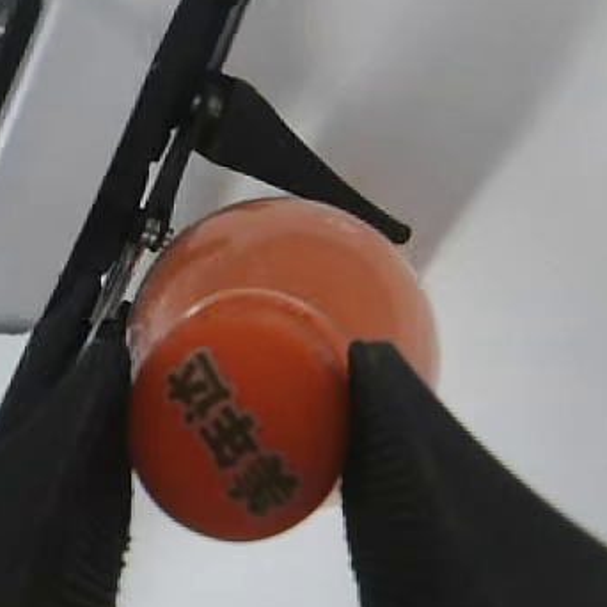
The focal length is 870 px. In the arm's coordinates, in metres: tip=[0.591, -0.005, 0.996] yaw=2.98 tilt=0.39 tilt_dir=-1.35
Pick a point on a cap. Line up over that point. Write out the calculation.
Cap: pixel (238, 437)
Where the gripper would land: (242, 410)
Gap right in the image ≈ 0.002 m
Gap up in the image ≈ 0.000 m
Image right, in the arm's axes = (cos(yaw), sin(yaw)) = (cos(2.98), sin(2.98)) = (-0.987, 0.161)
Image up, in the arm's axes = (-sin(yaw), cos(yaw)) = (-0.161, -0.987)
Move = gap right * image right + gap up * image up = 0.002 * (-0.987, 0.161) + 0.000 * (-0.161, -0.987) = (-0.002, 0.000) m
New position = tip + move = (0.591, -0.005) + (-0.002, 0.000) = (0.589, -0.005) m
Length of the move = sqrt((-0.002)^2 + 0.000^2) = 0.002 m
Lined up before the move (within 0.02 m)? 0.002 < 0.02, so yes
